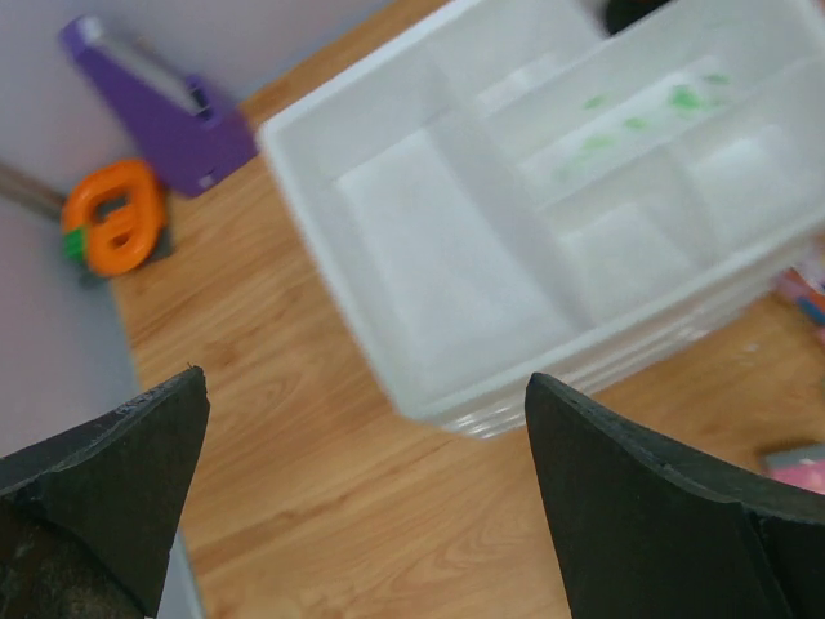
Question: Is the organizer at <612, 241> to the gripper's left or to its right? Tell me briefly.
Answer: From what I can see, right.

Question: How far the fingers are from the pink eraser at <806, 467>? Report lengths in metres. A rough figure will do. Tell me briefly.
Answer: Roughly 0.39m.

Question: Measured only along the gripper's pointing direction, how far away from the fingertips is the organizer at <612, 241>? Report lengths in metres. A rough figure will do. Tell me briefly.
Answer: About 0.12m, forward only.

